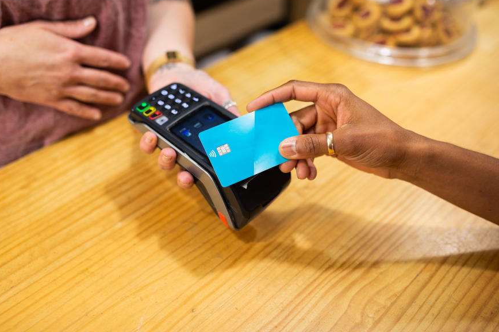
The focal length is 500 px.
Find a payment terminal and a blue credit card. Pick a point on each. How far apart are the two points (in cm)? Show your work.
Payment terminal: pixel (183, 137), depth ~ 48.5 cm
Blue credit card: pixel (248, 143), depth ~ 46.3 cm
Offset across the image ~ 6.2 cm
Depth offset = 48.5 - 46.3 = 2.2 cm
Straight-line distance = sqrt(offset across the image**2 + depth offset**2) = sqrt(6.2**2 + 2.2**2) = 6.6 cm
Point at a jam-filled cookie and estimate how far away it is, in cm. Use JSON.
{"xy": [396, 23], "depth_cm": 72.0}
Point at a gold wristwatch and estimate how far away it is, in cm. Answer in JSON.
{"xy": [165, 61], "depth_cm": 60.1}
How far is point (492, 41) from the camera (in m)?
0.772
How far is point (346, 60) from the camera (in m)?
0.728
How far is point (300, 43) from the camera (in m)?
0.763
